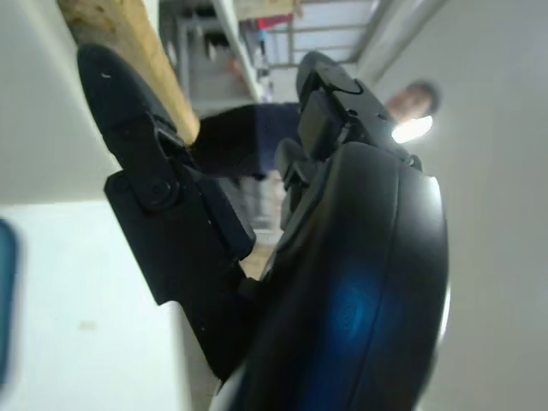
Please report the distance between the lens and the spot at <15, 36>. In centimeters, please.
11.6 cm
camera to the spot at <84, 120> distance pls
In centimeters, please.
15.1 cm
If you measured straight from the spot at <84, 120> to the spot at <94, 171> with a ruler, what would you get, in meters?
0.044 m
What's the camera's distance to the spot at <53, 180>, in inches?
7.5 in
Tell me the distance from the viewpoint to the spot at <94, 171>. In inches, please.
7.2 in
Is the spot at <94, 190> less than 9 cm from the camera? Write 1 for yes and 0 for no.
0
